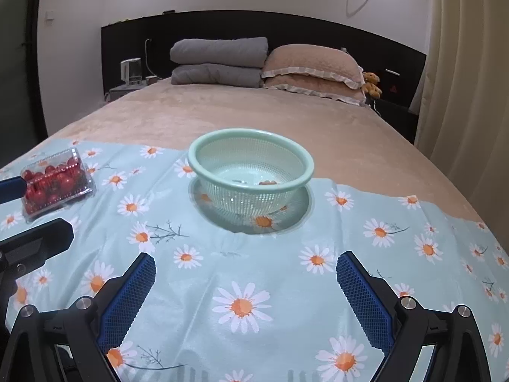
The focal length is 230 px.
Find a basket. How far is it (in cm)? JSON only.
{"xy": [232, 161], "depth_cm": 47.7}
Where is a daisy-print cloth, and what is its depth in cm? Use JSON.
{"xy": [246, 333], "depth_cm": 20.8}
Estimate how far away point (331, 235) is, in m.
0.34
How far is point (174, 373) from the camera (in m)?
0.17
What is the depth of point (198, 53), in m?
1.28
